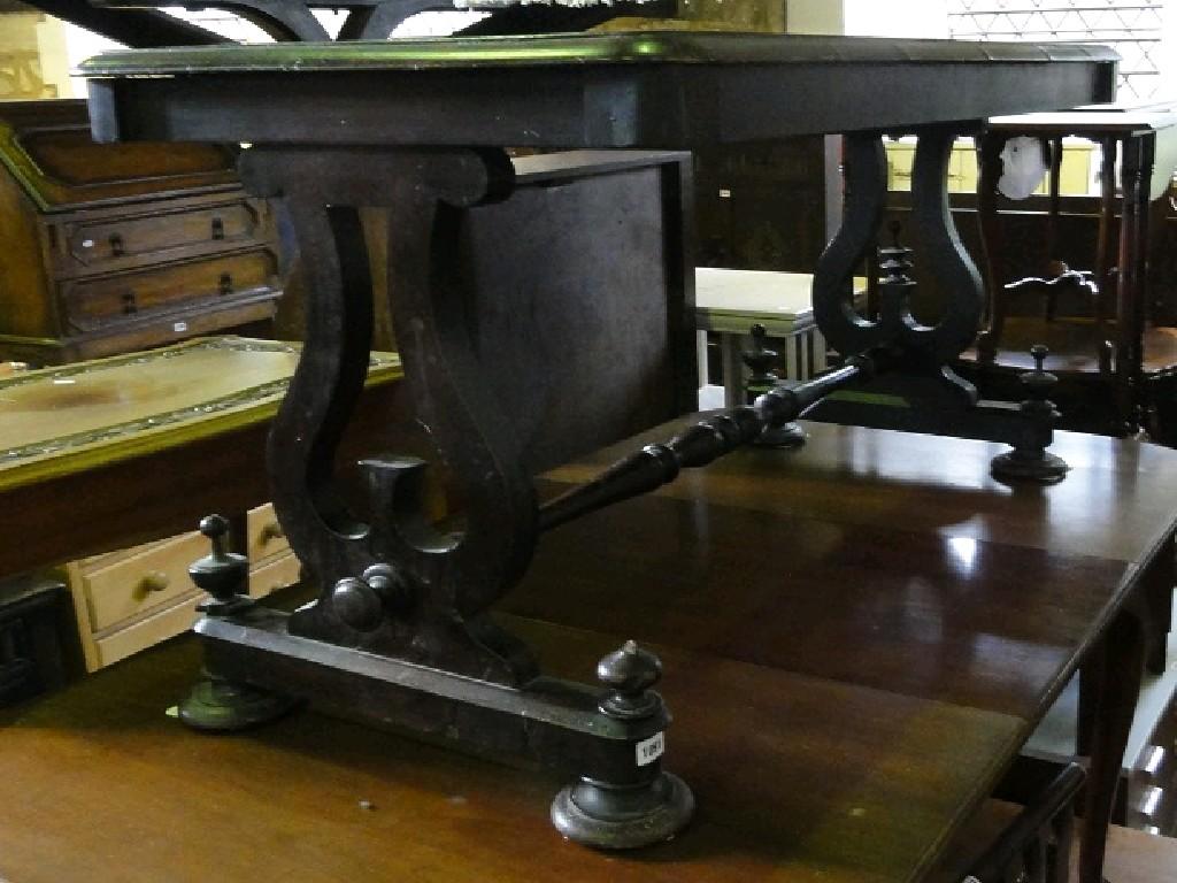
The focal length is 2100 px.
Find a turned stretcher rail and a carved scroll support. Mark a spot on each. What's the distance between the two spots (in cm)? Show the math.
Turned stretcher rail: pixel (699, 444), depth ≈ 276.6 cm
Carved scroll support: pixel (448, 397), depth ≈ 219.2 cm
Gap across the image ≈ 29.6 cm
Depth gap = 276.6 - 219.2 = 57.4 cm
Distance = √(gap across the image² + depth gap²) = √(29.6² + 57.4²) = 64.6 cm
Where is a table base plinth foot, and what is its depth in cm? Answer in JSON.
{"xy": [489, 718], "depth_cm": 221.7}
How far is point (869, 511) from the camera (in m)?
3.06
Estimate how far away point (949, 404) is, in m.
3.38
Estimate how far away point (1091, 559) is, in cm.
276.0
